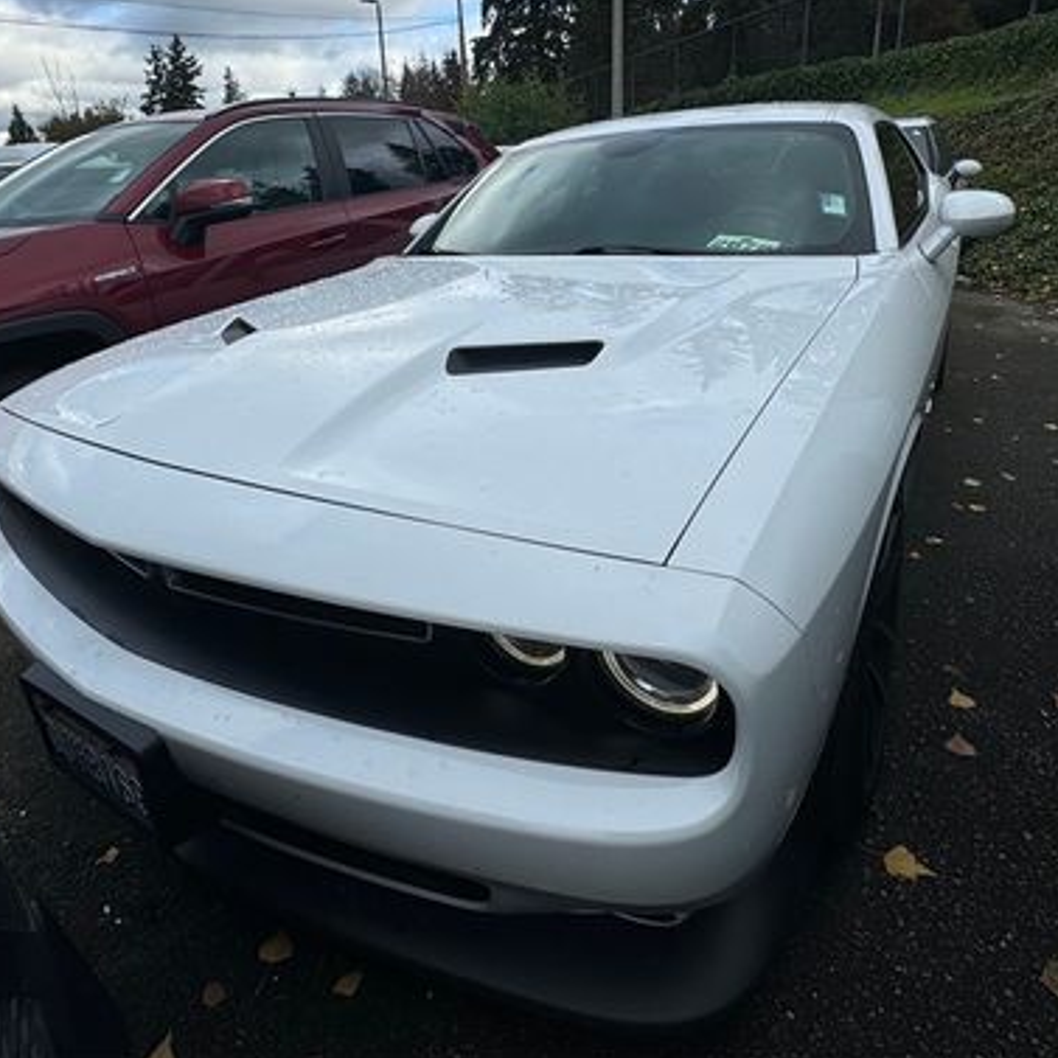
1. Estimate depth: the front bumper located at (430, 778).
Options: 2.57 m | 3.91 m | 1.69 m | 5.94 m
1.69 m
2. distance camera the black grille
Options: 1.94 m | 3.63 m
1.94 m
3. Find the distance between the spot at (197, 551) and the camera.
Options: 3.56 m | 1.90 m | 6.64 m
1.90 m
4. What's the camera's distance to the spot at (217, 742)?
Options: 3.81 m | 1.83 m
1.83 m
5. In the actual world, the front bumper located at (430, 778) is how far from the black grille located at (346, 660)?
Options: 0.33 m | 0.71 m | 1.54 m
0.33 m
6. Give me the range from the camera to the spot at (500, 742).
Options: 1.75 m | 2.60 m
1.75 m
